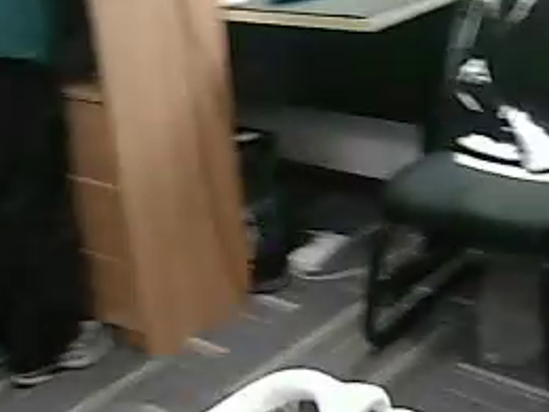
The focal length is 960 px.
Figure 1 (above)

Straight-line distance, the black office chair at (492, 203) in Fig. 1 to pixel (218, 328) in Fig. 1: 0.84 meters.
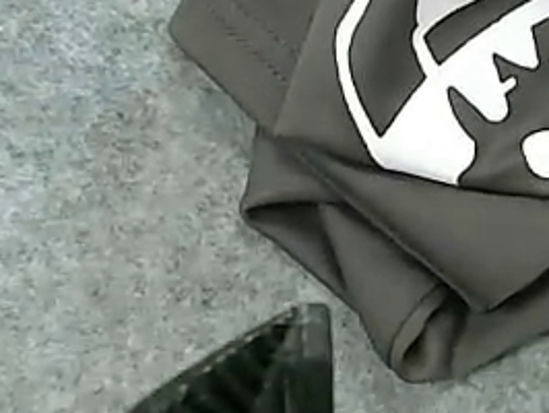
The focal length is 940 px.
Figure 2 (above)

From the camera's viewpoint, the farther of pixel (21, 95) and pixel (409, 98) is pixel (21, 95).
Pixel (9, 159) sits 0.24 meters from the camera.
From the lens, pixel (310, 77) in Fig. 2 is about 0.21 meters away.
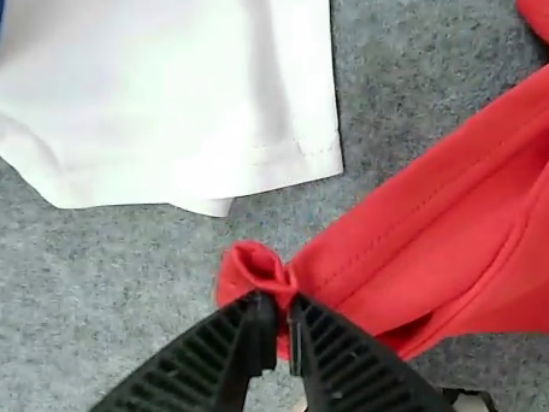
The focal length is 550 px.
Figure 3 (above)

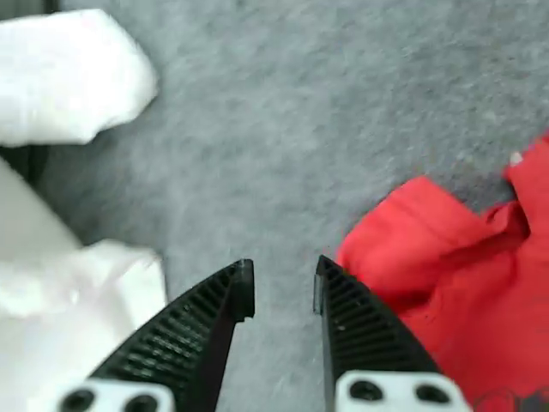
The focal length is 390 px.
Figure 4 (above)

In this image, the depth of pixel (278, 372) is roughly 0.22 meters.
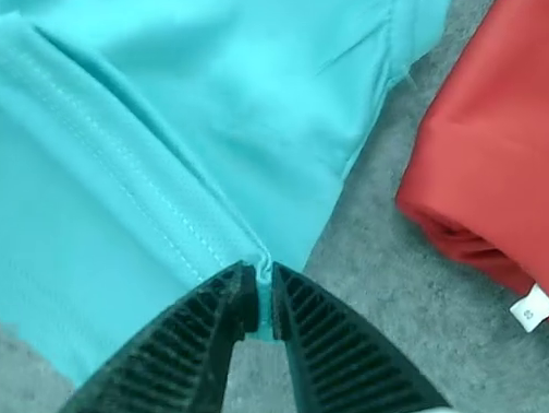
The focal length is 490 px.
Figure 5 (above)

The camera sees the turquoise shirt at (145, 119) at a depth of 0.18 meters.
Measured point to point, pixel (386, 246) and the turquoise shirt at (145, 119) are 0.11 meters apart.
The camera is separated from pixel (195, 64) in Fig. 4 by 0.20 meters.
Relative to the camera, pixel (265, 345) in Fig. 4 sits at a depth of 0.22 meters.
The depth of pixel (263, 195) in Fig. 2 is 0.22 meters.
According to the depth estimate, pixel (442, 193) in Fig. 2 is 0.20 meters from the camera.
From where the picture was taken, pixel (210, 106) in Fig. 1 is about 2.16 meters away.
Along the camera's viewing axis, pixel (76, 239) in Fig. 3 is 0.23 meters out.
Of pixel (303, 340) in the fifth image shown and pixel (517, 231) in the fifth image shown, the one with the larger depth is pixel (517, 231) in the fifth image shown.
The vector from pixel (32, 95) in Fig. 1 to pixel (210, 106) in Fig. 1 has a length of 0.40 meters.
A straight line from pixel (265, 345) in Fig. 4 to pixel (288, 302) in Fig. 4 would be 0.03 meters long.
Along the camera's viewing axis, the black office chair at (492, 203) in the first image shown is 1.75 meters out.
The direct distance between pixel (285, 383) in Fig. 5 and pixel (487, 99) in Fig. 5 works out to 0.14 meters.
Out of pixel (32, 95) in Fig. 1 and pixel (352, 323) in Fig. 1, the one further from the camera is pixel (352, 323) in Fig. 1.
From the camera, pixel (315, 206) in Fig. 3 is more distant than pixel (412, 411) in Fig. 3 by 0.13 meters.
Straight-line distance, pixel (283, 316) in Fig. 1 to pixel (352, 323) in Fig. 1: 0.18 meters.
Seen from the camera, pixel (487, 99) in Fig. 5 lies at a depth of 0.20 meters.
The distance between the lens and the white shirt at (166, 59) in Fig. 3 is 0.17 meters.
